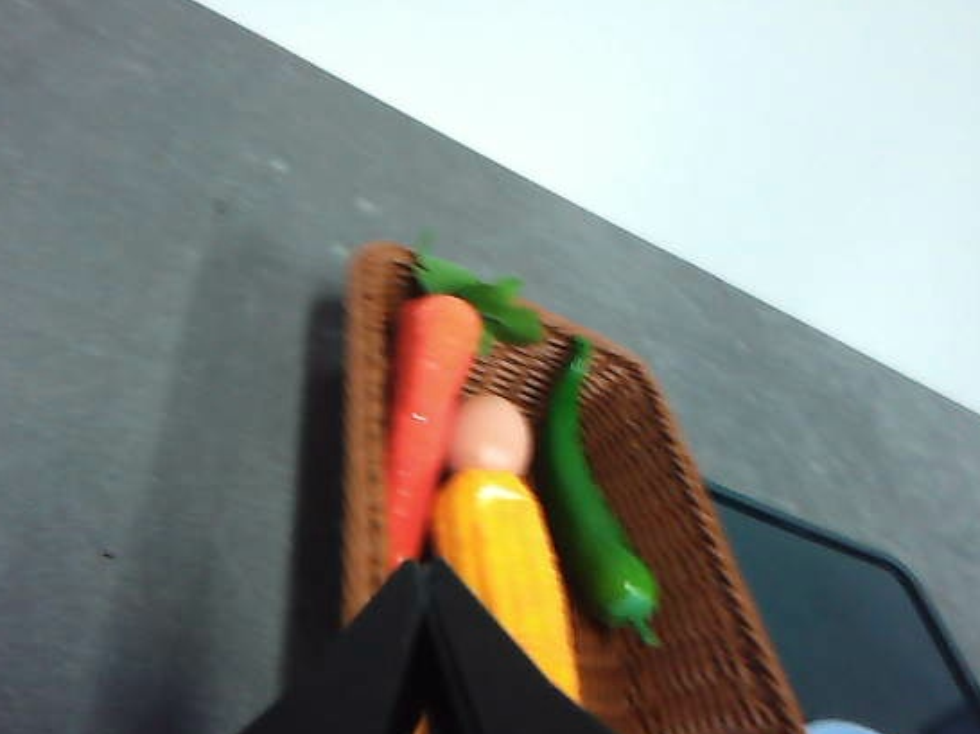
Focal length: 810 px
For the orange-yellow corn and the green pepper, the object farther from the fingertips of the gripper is the green pepper.
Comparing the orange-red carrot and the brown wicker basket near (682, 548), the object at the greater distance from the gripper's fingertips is the brown wicker basket.
